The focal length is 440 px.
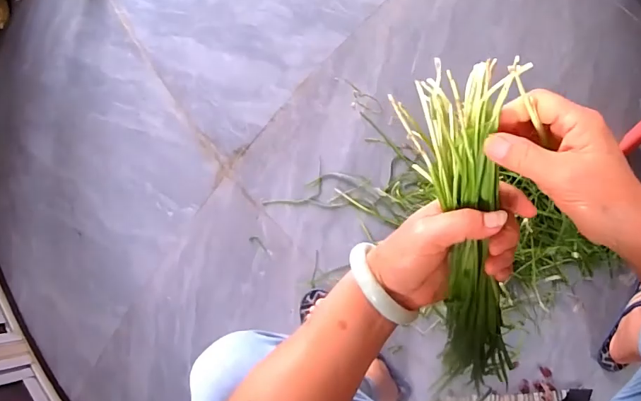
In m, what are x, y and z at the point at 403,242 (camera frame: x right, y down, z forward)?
(0.058, 0.030, 0.305)

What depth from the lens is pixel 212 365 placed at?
1.292 ft

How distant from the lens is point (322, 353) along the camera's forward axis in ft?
1.034

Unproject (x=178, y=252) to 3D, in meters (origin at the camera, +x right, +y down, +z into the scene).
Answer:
(-0.310, 0.115, 0.897)

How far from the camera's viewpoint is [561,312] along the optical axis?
0.663 m

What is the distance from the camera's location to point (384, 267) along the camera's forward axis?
0.315 m

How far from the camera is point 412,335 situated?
750 millimetres

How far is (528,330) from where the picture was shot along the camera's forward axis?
68.3 centimetres

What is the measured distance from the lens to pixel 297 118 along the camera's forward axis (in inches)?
32.83

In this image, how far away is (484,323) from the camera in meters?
0.333

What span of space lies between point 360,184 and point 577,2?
55.9cm

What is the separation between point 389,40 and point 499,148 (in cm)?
58.3

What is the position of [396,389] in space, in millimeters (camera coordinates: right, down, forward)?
(114, 335, 709)

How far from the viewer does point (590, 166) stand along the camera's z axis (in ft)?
0.759

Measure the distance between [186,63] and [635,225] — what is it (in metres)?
0.951
